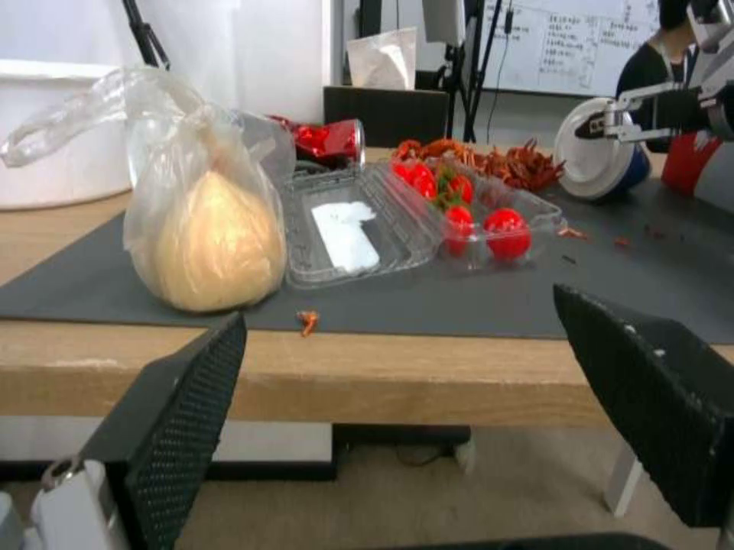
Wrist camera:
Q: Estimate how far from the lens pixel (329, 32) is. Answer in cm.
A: approx. 71.0 cm
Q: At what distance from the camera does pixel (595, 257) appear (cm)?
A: approx. 30.6 cm
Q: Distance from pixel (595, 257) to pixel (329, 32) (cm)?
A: approx. 59.0 cm
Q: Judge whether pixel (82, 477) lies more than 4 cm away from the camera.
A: yep
